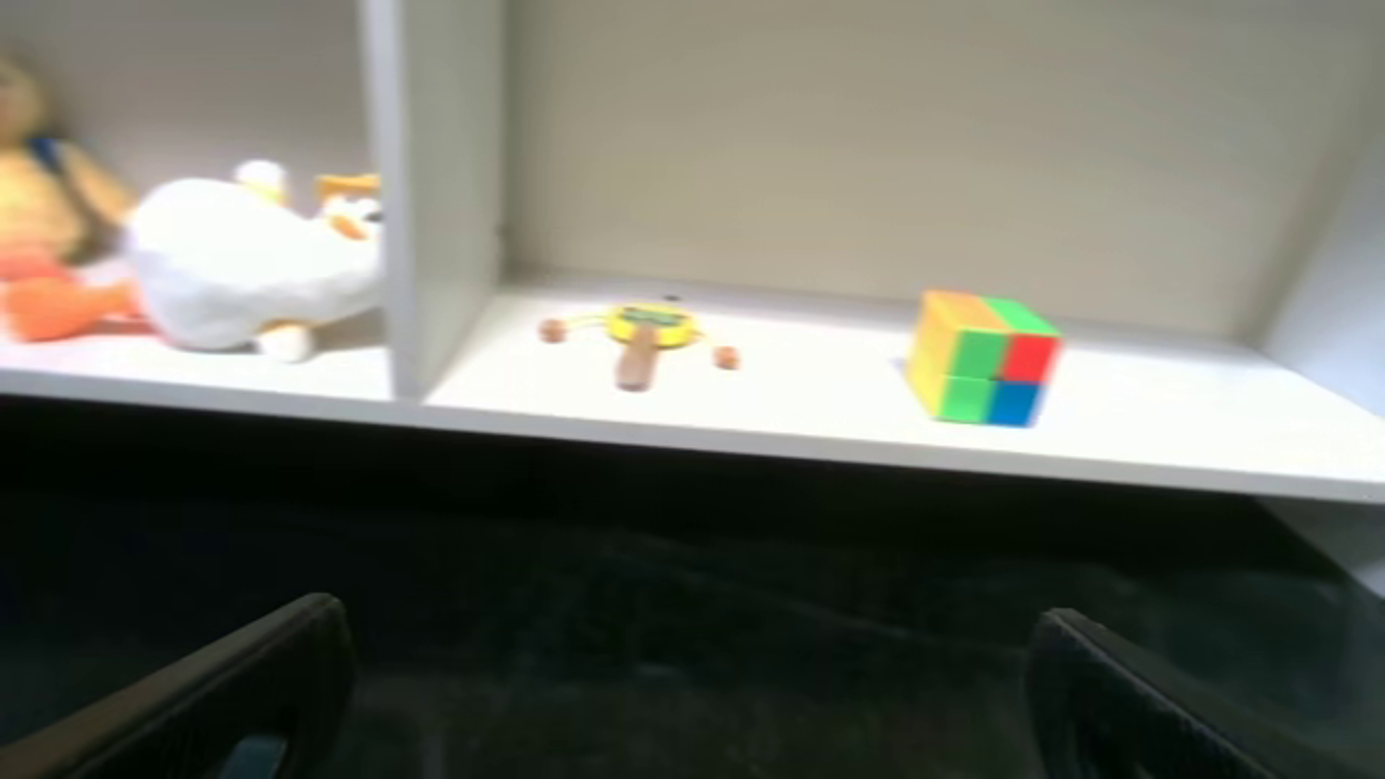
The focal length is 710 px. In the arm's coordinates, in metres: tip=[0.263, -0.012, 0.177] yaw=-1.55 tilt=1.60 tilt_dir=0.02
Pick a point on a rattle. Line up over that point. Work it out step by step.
Rattle: at (652, 325)
Where the gripper would land: below the image
Offset right in the image ≈ -0.019 m
Offset up in the image ≈ 0.288 m
Image right, in the arm's axes = (cos(yaw), sin(yaw)) = (cos(-1.55), sin(-1.55)) = (0.021, -1.000)
Image up, in the arm's axes = (-sin(yaw), cos(yaw)) = (1.000, 0.021)
Move = offset right × image right + offset up × image up = -0.019 × (0.021, -1.000) + 0.288 × (1.000, 0.021) = (0.288, 0.025) m
New position = tip + move = (0.263, -0.012) + (0.288, 0.025) = (0.551, 0.013) m
Length of the move = √(0.288² + 0.025²) = 0.289 m
Lined up to begin with (within 0.02 m)? 0.289 ≥ 0.02, so no
